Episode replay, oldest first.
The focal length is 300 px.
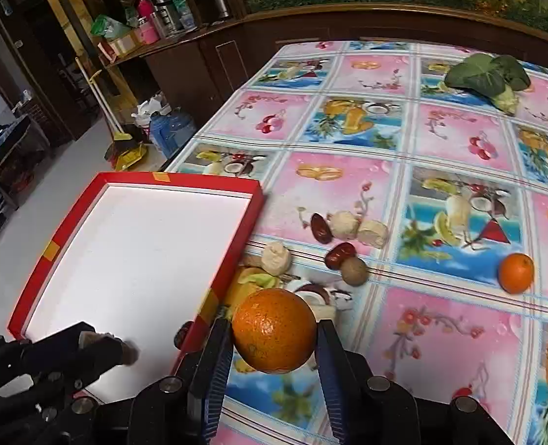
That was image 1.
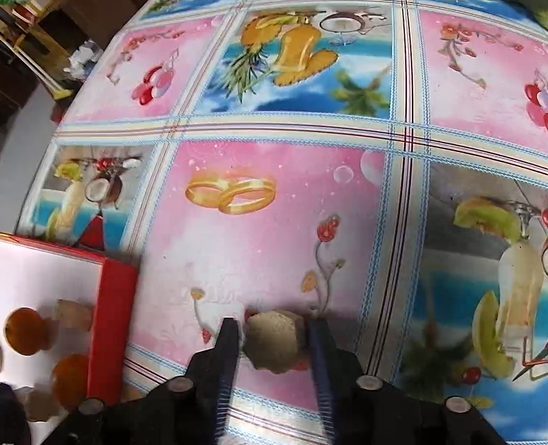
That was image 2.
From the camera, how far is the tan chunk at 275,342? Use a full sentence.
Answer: The estimated depth of the tan chunk at 275,342 from the camera is 4.6 inches.
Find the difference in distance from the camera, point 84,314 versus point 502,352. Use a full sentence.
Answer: Along the depth axis, point 84,314 lies beyond point 502,352 by 2.1 inches.
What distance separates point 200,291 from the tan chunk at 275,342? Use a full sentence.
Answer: A string stretched from point 200,291 to the tan chunk at 275,342 would measure 2.0 inches.
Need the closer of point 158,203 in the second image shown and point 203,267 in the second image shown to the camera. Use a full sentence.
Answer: Weighing point 158,203 in the second image shown against point 203,267 in the second image shown for camera distance, the nearer is point 203,267 in the second image shown.
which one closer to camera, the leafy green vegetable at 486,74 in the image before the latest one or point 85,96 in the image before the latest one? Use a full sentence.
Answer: Looking at the leafy green vegetable at 486,74 in the image before the latest one and point 85,96 in the image before the latest one, the camera sits closer to the leafy green vegetable at 486,74 in the image before the latest one.
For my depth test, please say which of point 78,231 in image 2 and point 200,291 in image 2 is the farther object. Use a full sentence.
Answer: For point 78,231 in image 2 versus point 200,291 in image 2, the deeper object is point 78,231 in image 2.
